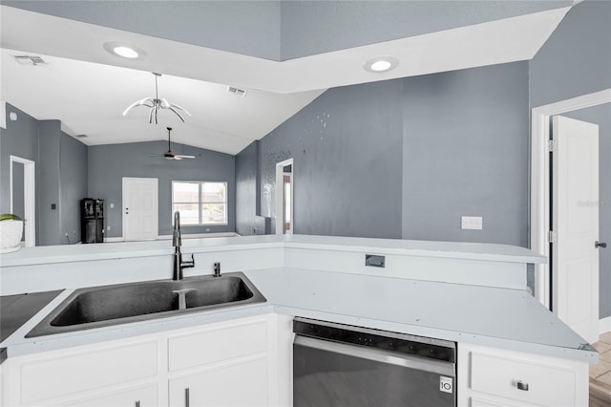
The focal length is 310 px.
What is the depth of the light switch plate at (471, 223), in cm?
269.5
